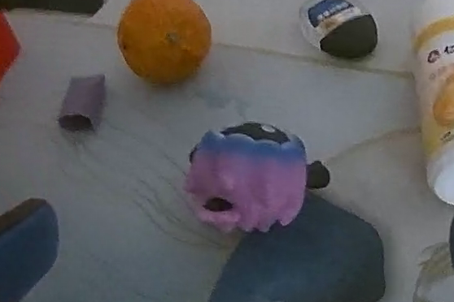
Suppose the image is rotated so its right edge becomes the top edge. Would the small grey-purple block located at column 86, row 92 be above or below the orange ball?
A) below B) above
A)
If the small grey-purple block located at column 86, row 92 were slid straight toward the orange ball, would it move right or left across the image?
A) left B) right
B)
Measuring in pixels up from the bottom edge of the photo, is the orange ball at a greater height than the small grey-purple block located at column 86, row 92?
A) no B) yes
B)
